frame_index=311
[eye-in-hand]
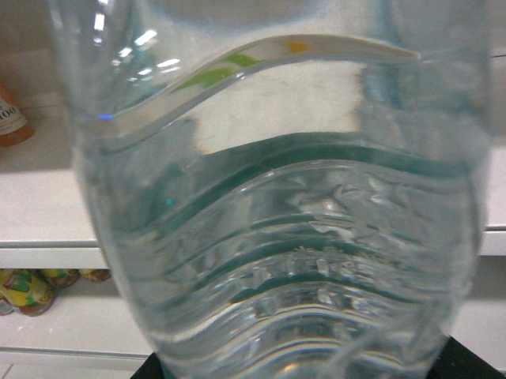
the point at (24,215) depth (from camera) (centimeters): 39
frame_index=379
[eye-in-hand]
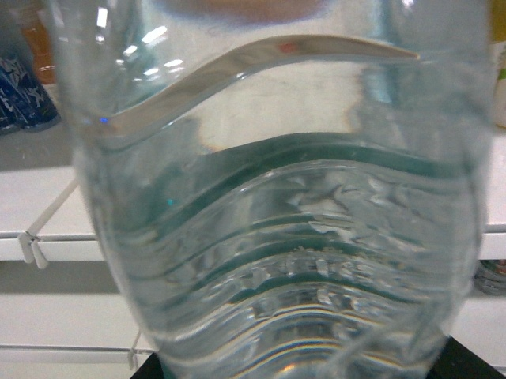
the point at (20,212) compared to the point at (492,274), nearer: point at (20,212)
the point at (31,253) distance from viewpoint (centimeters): 36
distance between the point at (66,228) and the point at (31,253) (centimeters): 5
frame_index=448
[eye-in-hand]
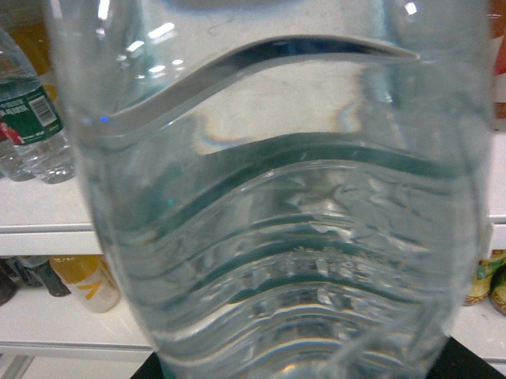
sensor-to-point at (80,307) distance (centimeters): 63
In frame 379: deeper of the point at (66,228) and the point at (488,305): point at (488,305)
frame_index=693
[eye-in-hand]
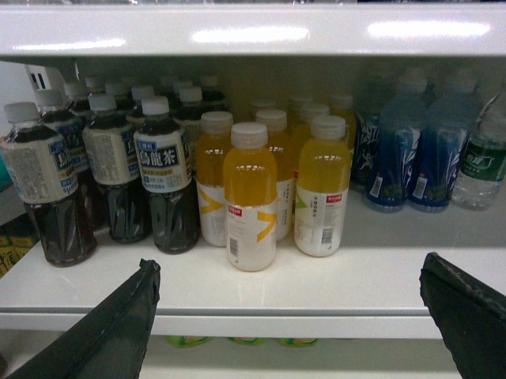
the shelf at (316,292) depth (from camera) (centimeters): 38
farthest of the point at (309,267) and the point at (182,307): point at (309,267)
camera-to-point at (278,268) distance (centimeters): 42
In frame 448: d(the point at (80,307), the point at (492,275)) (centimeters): 73
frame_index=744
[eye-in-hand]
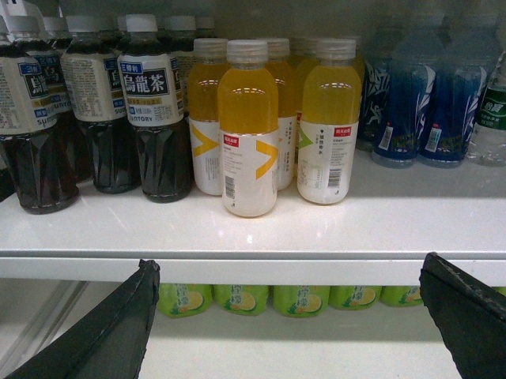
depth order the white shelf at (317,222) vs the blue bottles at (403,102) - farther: blue bottles
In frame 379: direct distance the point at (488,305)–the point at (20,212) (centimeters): 71
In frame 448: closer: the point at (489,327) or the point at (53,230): point at (53,230)
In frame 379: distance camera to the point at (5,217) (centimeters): 39
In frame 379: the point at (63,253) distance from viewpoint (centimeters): 36
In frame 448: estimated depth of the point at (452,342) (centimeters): 8
